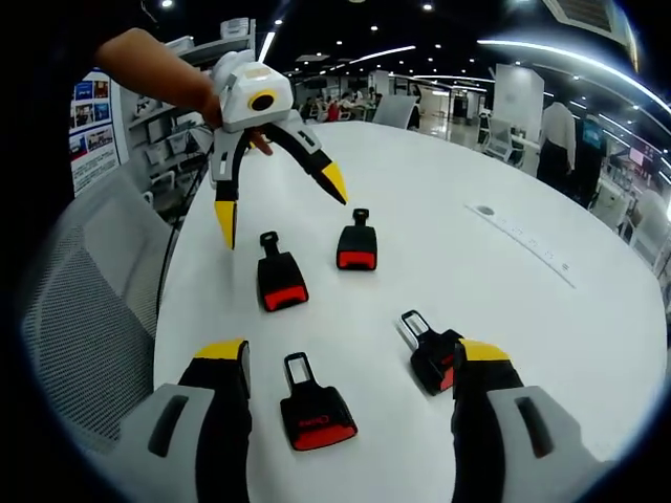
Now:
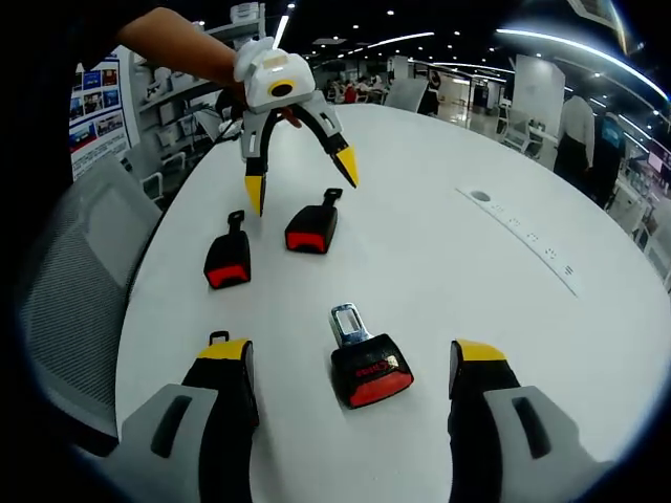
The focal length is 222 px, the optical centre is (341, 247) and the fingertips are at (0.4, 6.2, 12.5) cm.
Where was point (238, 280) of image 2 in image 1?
[296, 301]
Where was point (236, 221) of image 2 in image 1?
[270, 243]
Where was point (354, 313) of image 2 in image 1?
[421, 317]
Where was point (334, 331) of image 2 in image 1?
[401, 335]
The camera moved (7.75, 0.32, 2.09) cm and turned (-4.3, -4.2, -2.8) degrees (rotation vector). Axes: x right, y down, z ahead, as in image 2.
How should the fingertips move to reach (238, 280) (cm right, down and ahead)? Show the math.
In image 1: (296, 301)
Lens distortion: too large to triangulate
Estimated depth: about 22.1 cm
Right of the camera: about -11.2 cm
Down from the camera: about 3.5 cm
From the fingertips = (right, down, depth) - fingertips = (-11.2, 3.5, 22.1) - (0.4, 6.2, 12.5) = (-11.6, -2.7, 9.6) cm
Would the fingertips close on that exact spot? no
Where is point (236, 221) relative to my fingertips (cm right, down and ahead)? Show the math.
In image 1: (270, 243)
Lens distortion: too large to triangulate
Estimated depth: about 30.8 cm
Right of the camera: about -16.0 cm
Down from the camera: about -4.0 cm
From the fingertips = (right, down, depth) - fingertips = (-16.0, -4.0, 30.8) - (0.4, 6.2, 12.5) = (-16.4, -10.2, 18.3) cm
Would the fingertips close on that exact spot? no
